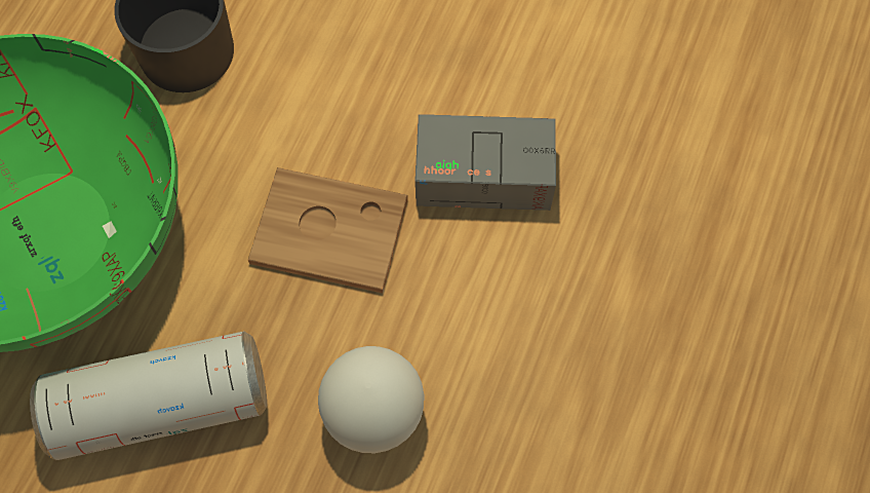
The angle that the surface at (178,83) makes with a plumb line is 3°.
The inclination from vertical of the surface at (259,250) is 90°.
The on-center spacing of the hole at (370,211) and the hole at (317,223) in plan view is 37 millimetres.
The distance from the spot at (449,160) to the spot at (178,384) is 225 millimetres.
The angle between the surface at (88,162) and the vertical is 59°.
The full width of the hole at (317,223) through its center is 25 millimetres.
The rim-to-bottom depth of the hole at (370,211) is 5 millimetres.
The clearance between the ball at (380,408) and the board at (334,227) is 52 millimetres.
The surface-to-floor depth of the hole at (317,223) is 4 millimetres.
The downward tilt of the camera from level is 68°.
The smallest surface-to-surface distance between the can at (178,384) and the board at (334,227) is 57 millimetres.
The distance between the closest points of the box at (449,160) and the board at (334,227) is 6 millimetres.
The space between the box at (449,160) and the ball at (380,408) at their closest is 114 millimetres.
